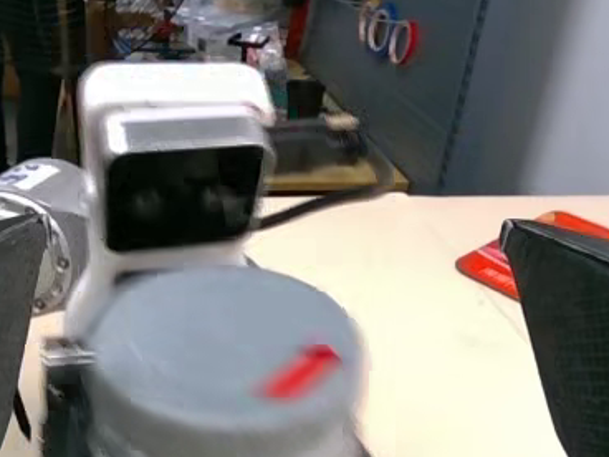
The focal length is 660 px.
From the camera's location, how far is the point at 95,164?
160mm

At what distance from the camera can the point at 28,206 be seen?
249 millimetres

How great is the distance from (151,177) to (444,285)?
0.452 meters

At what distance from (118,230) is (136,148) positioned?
2.7 centimetres

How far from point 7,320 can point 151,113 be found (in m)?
0.088

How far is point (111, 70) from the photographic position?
166 mm

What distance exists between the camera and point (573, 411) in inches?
3.40

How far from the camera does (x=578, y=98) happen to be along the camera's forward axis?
1.110 m

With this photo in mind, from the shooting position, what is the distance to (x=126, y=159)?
15.4 cm

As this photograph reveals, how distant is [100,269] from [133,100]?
0.055 meters

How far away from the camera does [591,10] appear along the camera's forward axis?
3.496ft

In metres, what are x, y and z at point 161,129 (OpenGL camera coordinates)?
(-0.035, 0.024, -0.159)

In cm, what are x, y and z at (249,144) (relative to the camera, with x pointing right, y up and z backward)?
(-1.4, 2.1, -16.6)

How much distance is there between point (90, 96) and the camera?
159mm

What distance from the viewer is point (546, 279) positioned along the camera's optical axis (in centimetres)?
9.4

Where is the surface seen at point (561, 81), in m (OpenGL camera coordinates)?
(0.428, 0.246, -1.138)
